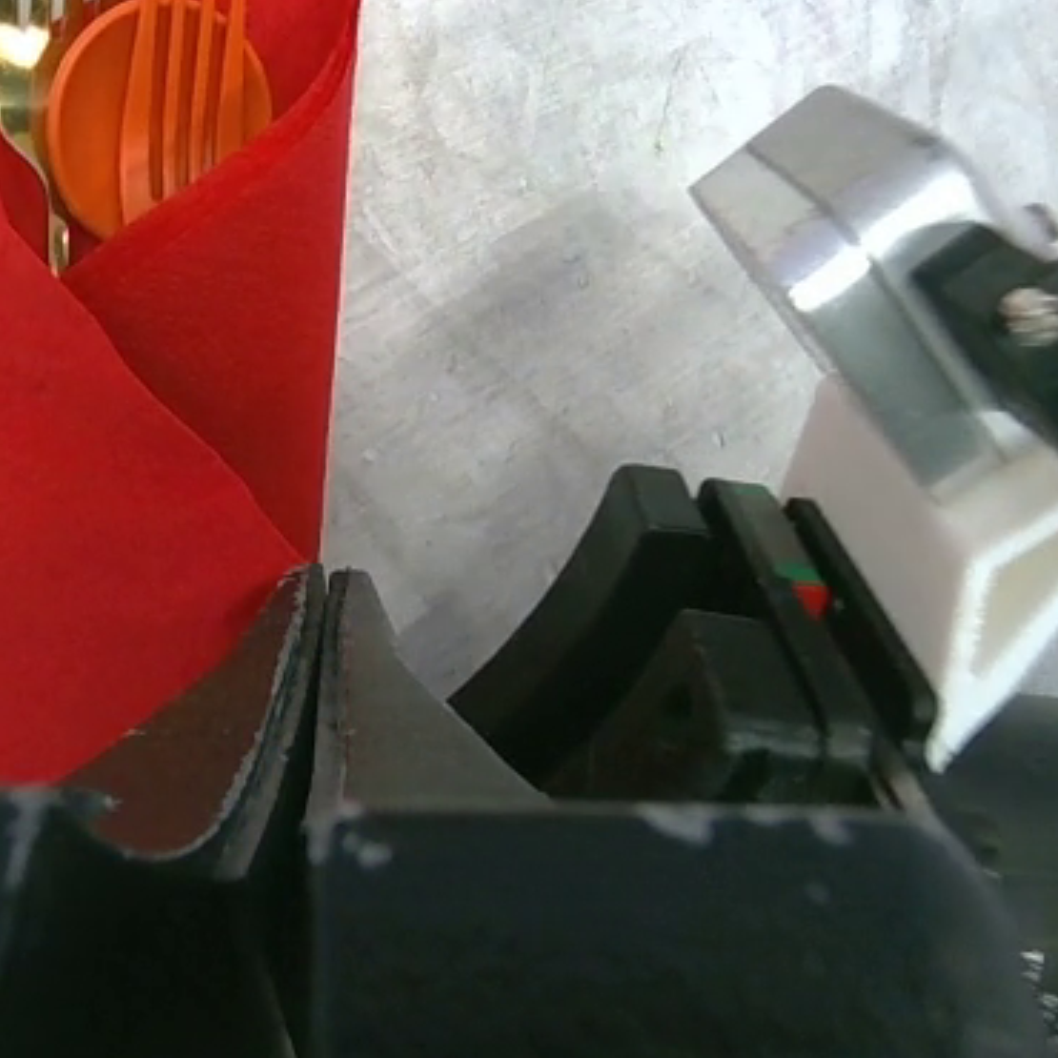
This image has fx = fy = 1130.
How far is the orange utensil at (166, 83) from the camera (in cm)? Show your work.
Physical size ≈ 4.1 cm
Endpoints: (52, 166), (244, 27)
Apparent size = √((244 − 52)² + (166 − 27)²) = 237 px
Depth = focal length × physical size ÷ apparent size = 1130 × 4.1 ÷ 237 = 19.5 cm
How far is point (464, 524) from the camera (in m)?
0.238
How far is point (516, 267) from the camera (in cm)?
23.9
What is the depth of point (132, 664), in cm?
16.7
